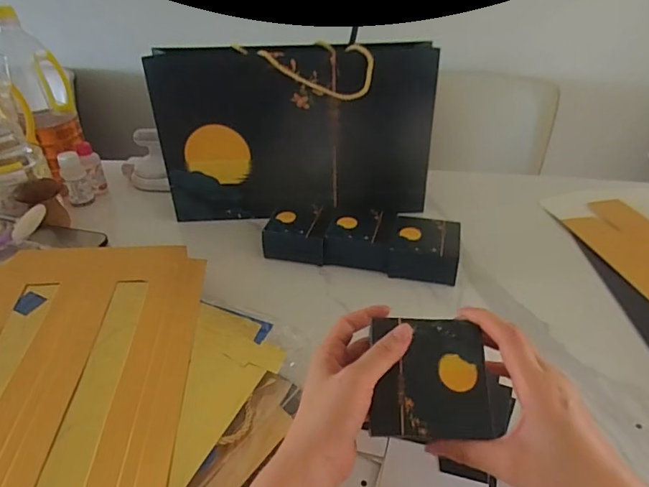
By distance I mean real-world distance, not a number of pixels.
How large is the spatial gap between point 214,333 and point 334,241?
20.2 centimetres

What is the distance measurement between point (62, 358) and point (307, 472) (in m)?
0.282

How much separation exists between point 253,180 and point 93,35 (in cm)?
101.1

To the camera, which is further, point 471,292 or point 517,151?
point 517,151

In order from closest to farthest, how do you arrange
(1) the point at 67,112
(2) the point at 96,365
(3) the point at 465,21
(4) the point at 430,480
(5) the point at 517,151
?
(4) the point at 430,480
(2) the point at 96,365
(1) the point at 67,112
(5) the point at 517,151
(3) the point at 465,21

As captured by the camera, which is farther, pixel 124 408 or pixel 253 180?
pixel 253 180

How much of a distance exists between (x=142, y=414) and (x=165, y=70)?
413 millimetres

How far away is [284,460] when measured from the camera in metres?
0.307

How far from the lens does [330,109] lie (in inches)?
25.14

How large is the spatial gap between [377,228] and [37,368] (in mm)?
405

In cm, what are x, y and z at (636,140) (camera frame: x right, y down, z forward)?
(81.1, -26.8, 120.9)

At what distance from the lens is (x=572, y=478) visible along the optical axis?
0.965ft

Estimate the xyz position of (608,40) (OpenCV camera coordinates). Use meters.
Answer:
(0.719, -0.513, 1.176)

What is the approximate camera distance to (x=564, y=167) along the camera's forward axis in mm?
1291

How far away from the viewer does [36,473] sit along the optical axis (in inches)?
14.17

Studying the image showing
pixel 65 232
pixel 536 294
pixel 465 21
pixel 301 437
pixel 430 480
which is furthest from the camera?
pixel 465 21

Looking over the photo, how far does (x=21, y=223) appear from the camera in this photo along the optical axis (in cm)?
60.2

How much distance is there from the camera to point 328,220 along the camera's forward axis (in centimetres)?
62.4

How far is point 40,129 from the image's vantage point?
686 mm

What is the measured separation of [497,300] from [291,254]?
0.263m

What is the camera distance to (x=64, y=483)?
35.2cm

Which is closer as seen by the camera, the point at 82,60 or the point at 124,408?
the point at 124,408

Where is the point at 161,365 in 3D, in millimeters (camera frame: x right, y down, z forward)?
(-155, 116, 440)
